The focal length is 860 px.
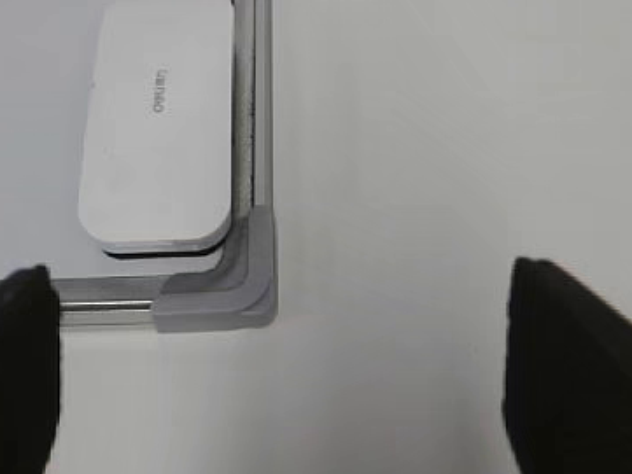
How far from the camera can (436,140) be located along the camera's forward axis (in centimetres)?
38.6

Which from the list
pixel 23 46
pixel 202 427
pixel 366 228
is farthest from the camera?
pixel 23 46

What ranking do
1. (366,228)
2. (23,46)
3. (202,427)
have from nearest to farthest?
(202,427) → (366,228) → (23,46)

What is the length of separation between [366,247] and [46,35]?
7.56 inches

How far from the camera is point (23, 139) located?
15.07 inches

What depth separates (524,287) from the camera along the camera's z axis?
0.376ft

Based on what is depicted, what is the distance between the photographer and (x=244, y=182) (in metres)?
0.366

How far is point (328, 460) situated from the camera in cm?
32.2

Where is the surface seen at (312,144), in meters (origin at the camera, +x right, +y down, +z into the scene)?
(-0.002, -0.042, 0.386)

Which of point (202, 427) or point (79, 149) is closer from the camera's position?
point (202, 427)

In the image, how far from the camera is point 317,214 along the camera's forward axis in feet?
1.211

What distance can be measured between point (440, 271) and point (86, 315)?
14.2 centimetres

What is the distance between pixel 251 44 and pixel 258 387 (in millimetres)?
166

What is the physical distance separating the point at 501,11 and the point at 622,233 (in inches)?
5.10

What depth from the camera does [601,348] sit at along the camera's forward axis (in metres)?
0.096

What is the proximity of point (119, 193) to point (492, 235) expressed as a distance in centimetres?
15.5

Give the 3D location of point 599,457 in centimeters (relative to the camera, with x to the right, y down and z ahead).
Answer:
(3.0, 2.3, 9.5)

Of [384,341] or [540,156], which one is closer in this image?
[384,341]

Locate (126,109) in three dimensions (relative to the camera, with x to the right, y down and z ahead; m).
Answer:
(-0.084, -0.056, 0.375)

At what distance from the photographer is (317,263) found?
1.175 ft

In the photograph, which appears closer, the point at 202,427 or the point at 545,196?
the point at 202,427

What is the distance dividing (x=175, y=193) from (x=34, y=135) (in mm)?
85

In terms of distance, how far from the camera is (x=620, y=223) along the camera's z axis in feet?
1.197
